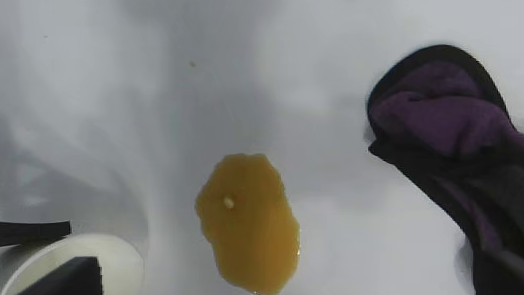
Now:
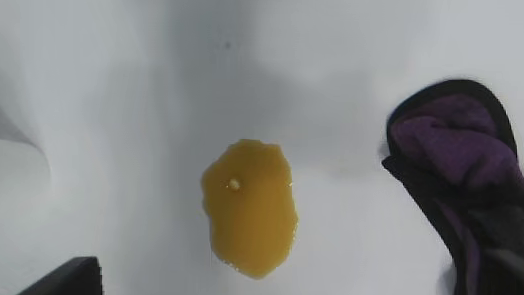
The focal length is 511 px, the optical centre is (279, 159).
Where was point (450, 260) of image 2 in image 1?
[463, 235]
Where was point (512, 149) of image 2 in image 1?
[500, 106]
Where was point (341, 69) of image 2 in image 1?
[309, 63]
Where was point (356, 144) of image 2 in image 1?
[340, 136]
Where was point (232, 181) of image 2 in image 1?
[225, 200]
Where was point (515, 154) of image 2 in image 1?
[504, 111]
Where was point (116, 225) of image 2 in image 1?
[122, 268]
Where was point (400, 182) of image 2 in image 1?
[393, 165]
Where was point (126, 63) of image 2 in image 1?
[99, 105]
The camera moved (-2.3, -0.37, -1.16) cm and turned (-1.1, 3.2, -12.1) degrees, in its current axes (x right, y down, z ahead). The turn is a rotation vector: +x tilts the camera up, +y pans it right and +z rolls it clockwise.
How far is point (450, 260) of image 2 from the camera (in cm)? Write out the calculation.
In image 1: (463, 235)
Lens distortion: small
With the camera's turn undone = (463, 235) rotated by (1.1, -3.2, 12.1) degrees = (413, 257)
Disparity in x = 413 - 450 = -37 px
Pixels from centre = 413 - 279 = 134 px
Depth = (focal length * move right - pixels from centre * move ahead) / disparity = (511 * (-2.3) - 134 * (-1.16)) / (-37) = (-1175.3 - (-155.44)) / (-37) = -1019.86 / (-37) = 27.6 cm
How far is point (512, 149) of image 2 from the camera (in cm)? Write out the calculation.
In image 1: (500, 106)
Lens distortion: small
With the camera's turn undone = (500, 106) rotated by (1.1, -3.2, 12.1) degrees = (474, 141)
Disparity in x = 474 - 512 = -38 px
Pixels from centre = 474 - 279 = 195 px
Depth = (focal length * move right - pixels from centre * move ahead) / disparity = (511 * (-2.3) - 195 * (-1.16)) / (-38) = (-1175.3 - (-226.2)) / (-38) = -949.1 / (-38) = 25.0 cm
